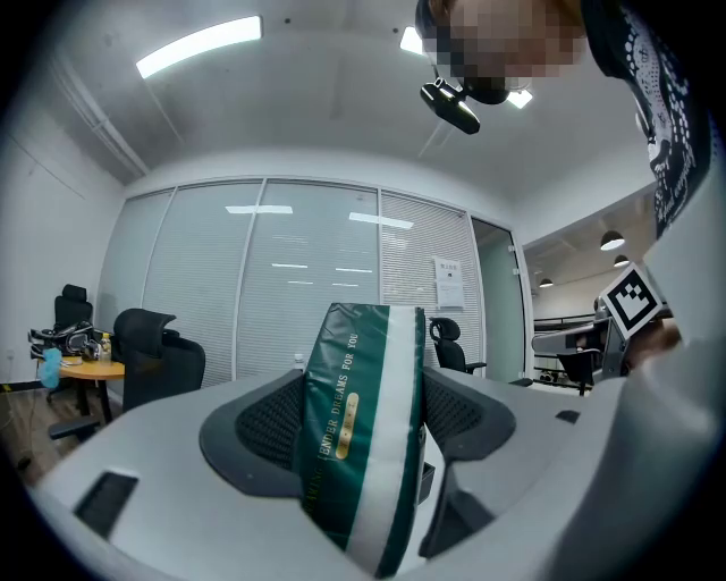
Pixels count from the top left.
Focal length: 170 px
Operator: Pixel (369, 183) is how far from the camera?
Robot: ~1.506 meters
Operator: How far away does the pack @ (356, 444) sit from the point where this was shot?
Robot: ~0.064 meters
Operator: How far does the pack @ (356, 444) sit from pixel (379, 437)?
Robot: ~0.011 meters
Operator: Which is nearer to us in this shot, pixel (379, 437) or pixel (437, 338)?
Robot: Pixel (379, 437)
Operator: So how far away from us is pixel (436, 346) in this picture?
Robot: ~1.214 meters
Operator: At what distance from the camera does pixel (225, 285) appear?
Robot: ~1.105 meters
